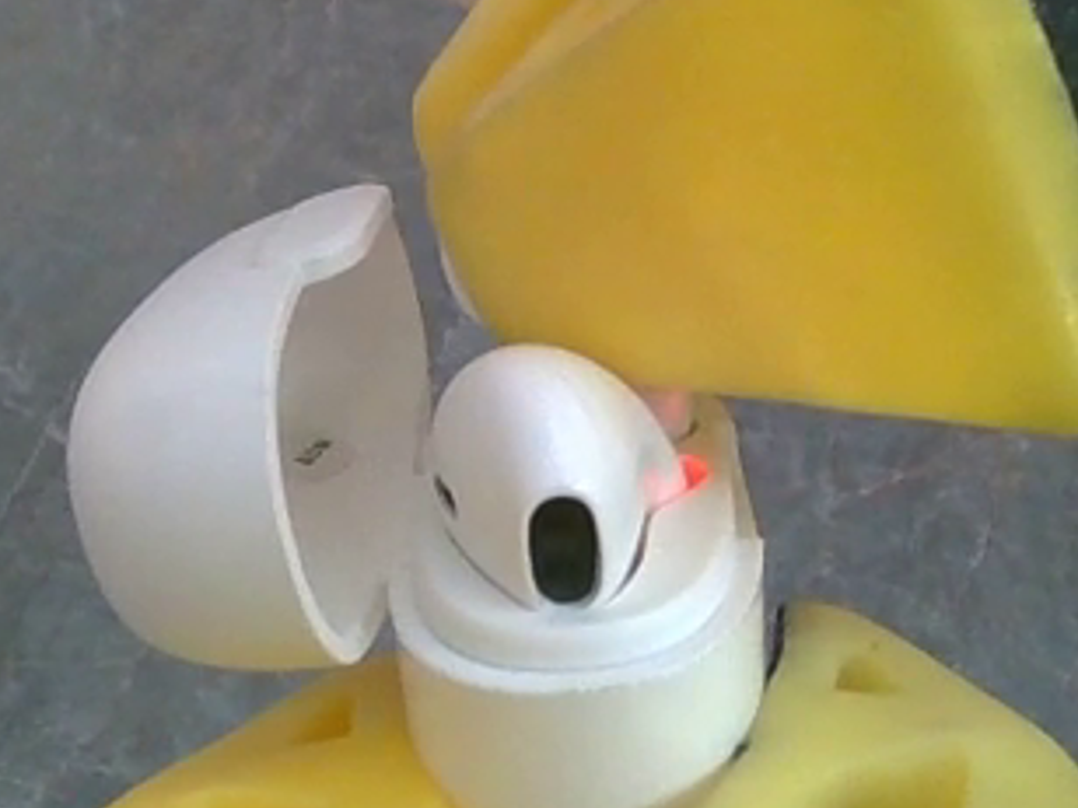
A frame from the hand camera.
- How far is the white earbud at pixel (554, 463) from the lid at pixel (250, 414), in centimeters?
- Looks like 1.5 cm.
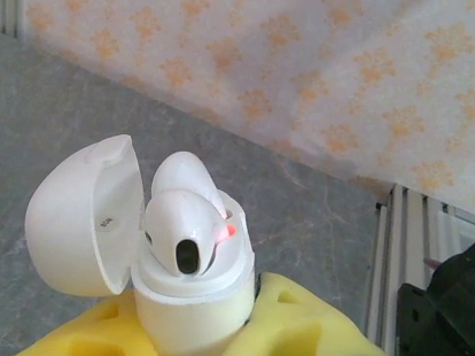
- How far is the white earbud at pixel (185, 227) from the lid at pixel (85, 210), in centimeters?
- Looks like 1.5 cm.
